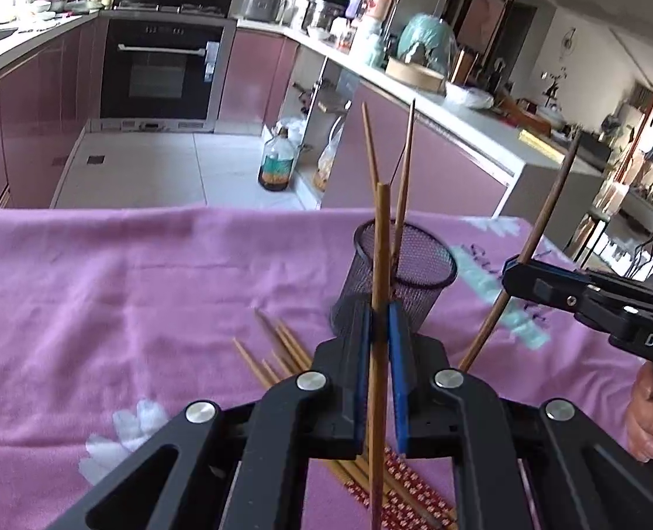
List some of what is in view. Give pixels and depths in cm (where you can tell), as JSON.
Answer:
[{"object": "wooden chopstick", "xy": [378, 284]}, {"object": "oven", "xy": [164, 69], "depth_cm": 177.8}, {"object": "pink flowered cloth", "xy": [82, 296], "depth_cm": 25.5}]

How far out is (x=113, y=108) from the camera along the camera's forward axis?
1.795 meters

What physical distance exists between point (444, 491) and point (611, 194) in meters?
4.954

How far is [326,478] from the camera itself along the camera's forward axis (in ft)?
0.689

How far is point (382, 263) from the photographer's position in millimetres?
130

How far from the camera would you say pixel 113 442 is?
0.603ft

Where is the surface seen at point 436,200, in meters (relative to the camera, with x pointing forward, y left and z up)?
(0.972, -0.309, 0.181)

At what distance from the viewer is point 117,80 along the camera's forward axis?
5.538 ft

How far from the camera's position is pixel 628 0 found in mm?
1729

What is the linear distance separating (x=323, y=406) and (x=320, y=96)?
5.785ft

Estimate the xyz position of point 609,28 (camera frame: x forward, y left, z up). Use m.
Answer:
(2.636, -3.407, 2.816)

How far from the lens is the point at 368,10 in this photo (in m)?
1.471

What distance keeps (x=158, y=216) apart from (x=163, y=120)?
2.066 meters

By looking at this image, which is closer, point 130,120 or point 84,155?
point 84,155

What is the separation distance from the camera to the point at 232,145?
215.9 centimetres

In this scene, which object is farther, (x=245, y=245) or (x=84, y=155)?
(x=84, y=155)

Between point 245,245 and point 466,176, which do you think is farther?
point 466,176

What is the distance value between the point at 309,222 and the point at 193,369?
22.6 cm
